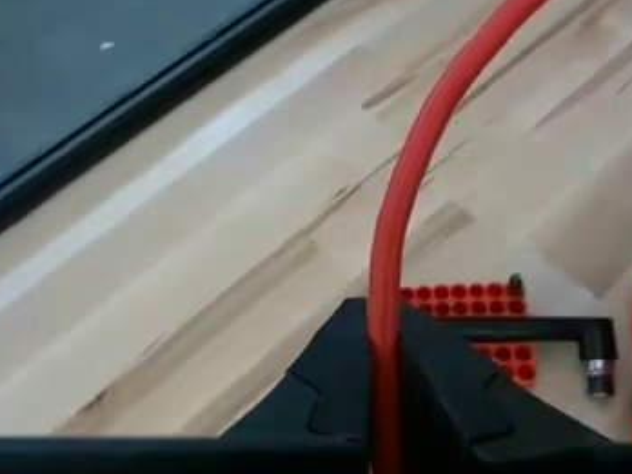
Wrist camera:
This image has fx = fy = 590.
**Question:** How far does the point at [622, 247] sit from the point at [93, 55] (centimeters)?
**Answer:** 187.1cm.

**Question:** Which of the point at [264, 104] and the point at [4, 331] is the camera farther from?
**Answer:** The point at [264, 104].

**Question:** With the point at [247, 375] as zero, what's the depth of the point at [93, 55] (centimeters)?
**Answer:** 155.8cm.

